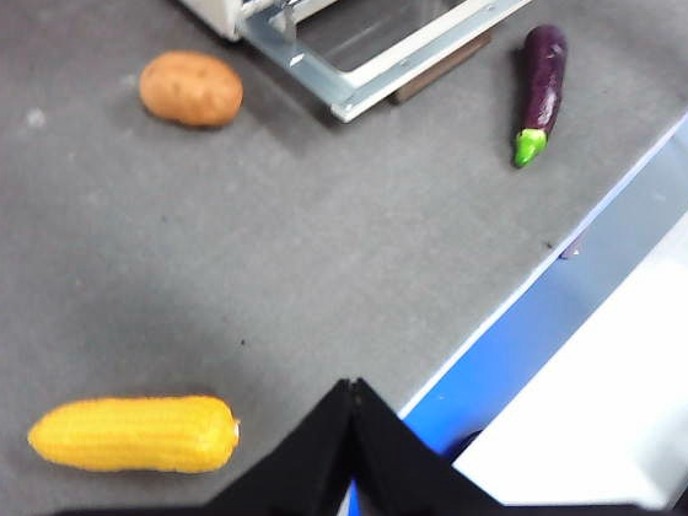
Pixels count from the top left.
- I need to know whether the corn cob is too wide for fingers that open to 0.024 meters. Is it? Answer yes or no.
- yes
- Tell me whether the corn cob needs to go down or up in the image to reach the potato.
- up
- Is the potato narrow enough to fit between the fingers when they open to 0.04 meters? Answer yes or no.
- no
